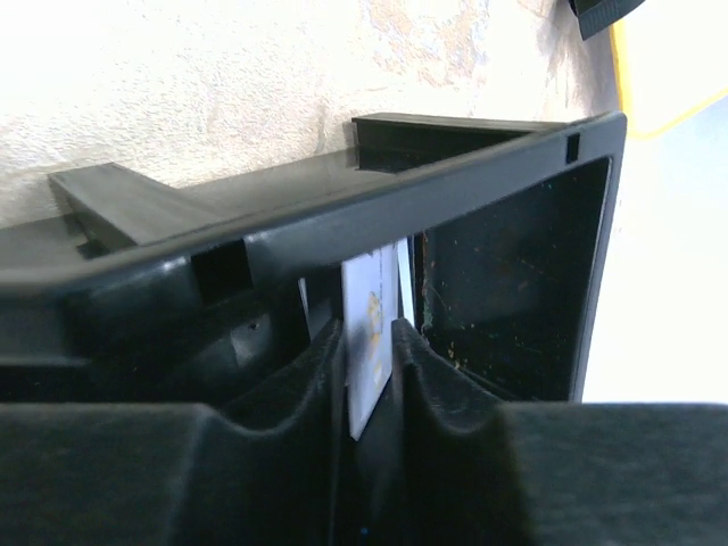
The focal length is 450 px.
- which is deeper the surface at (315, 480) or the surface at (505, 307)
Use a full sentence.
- Checking the surface at (315, 480) against the surface at (505, 307), the farther from the camera turns out to be the surface at (505, 307).
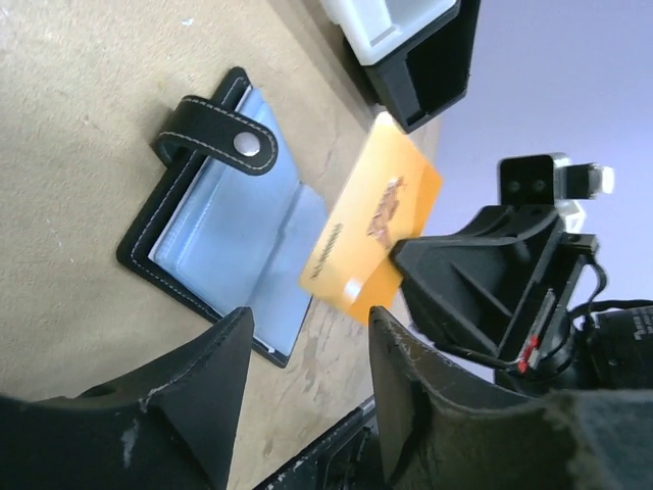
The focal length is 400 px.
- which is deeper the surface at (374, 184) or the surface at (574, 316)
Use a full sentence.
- Checking the surface at (374, 184) against the surface at (574, 316), the farther from the camera turns out to be the surface at (574, 316).
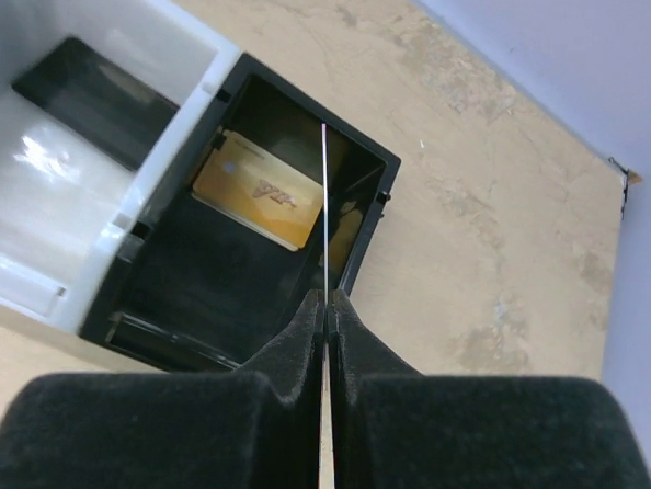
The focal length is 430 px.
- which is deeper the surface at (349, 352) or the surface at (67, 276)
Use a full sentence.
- Checking the surface at (349, 352) against the surface at (67, 276), the farther from the camera turns out to be the surface at (67, 276).
